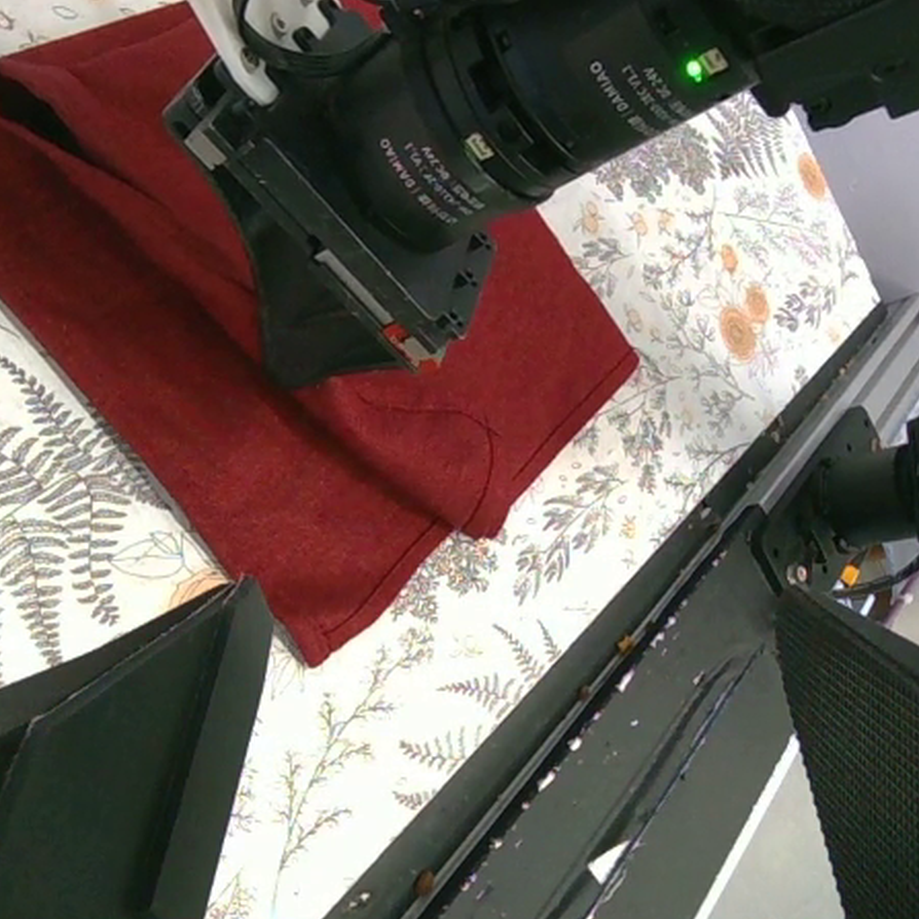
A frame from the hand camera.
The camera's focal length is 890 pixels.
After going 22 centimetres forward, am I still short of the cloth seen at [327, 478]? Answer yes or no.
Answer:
No.
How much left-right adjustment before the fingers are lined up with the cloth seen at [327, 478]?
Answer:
From here, 8.1 centimetres to the left.
